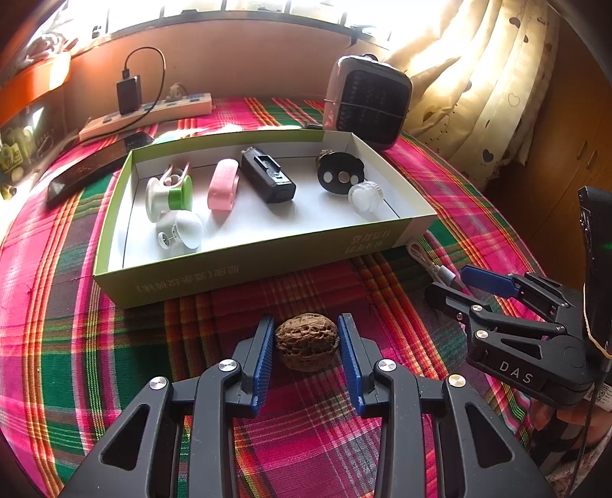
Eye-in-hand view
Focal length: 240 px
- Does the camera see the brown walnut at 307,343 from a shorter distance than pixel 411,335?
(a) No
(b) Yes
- b
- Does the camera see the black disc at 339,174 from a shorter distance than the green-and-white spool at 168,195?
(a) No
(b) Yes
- a
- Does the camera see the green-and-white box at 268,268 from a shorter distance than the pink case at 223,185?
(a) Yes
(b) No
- a
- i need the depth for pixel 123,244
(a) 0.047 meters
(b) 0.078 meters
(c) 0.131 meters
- c
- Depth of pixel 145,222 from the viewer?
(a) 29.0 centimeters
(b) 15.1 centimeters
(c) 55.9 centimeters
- b
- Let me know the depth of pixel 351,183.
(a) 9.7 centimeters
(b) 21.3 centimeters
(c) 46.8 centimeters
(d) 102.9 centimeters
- b
